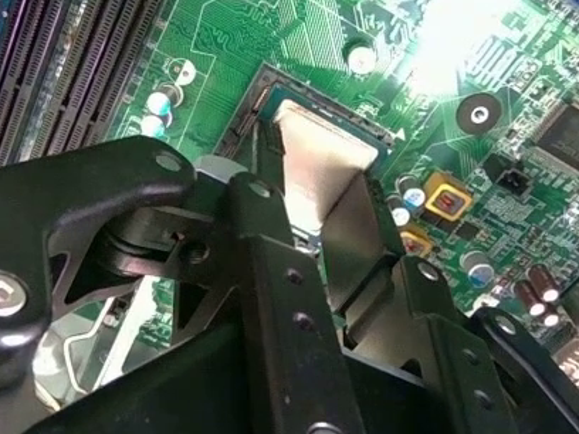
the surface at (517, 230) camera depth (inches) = 7.1
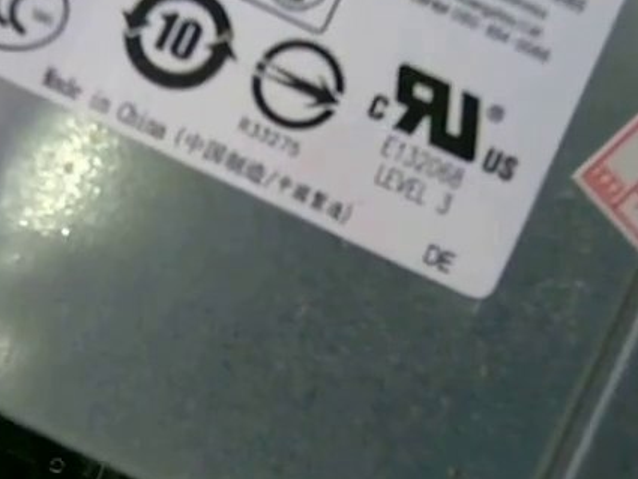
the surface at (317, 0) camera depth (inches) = 1.6
